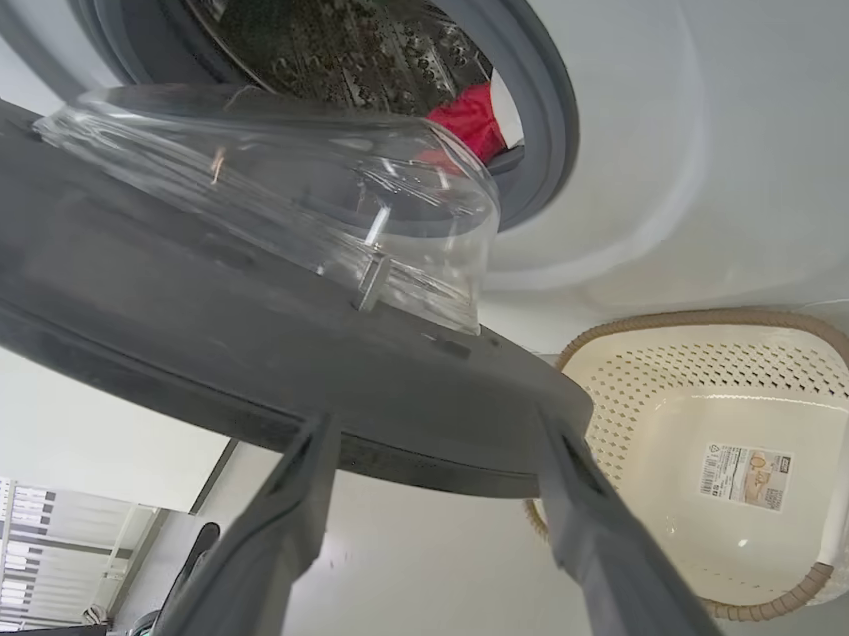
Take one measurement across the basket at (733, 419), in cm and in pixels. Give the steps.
Real size ≈ 23.7 cm
Edges: (691, 312), (806, 603)
Apparent size = sqrt((806 - 691)^2 + (603 - 312)^2) = 313 px
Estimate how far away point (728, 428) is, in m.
0.51
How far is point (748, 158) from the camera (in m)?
0.23
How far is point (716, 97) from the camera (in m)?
0.20
